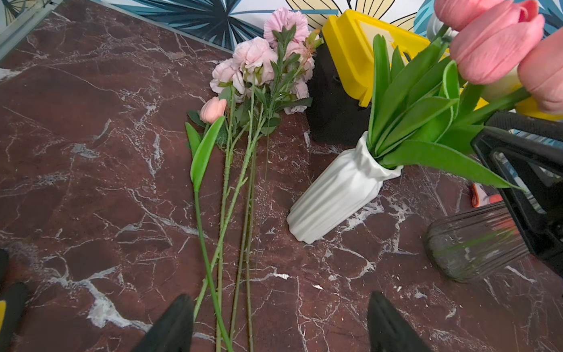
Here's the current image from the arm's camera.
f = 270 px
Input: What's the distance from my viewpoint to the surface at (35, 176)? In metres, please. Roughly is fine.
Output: It's 0.31 m away.
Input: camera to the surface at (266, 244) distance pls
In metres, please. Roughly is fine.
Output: 0.39 m.
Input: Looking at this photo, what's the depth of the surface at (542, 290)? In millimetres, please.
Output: The surface at (542, 290) sits about 582 mm away.
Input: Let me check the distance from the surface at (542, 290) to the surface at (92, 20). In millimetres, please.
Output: Around 993 mm.
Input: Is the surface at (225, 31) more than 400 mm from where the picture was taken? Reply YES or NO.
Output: YES
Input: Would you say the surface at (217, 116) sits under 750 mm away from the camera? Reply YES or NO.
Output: YES
